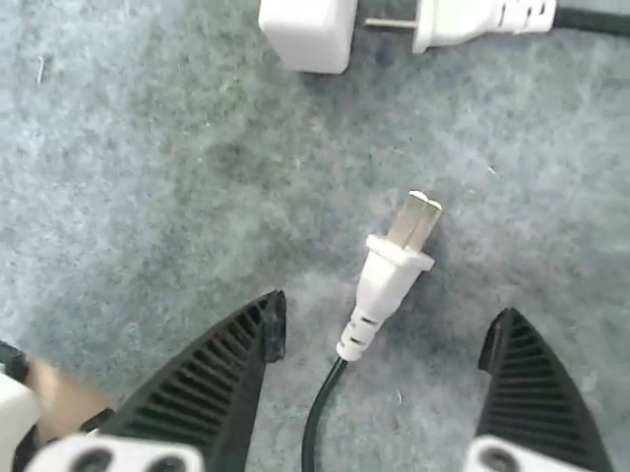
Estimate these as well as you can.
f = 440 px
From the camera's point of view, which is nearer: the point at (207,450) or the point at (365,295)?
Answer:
the point at (207,450)
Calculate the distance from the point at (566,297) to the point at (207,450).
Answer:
4.1 in
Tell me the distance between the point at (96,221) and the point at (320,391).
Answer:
3.9 in
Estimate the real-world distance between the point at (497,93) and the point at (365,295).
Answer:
2.8 in
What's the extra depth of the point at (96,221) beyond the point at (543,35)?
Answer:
1.4 in
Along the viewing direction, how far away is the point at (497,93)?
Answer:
5.1 in
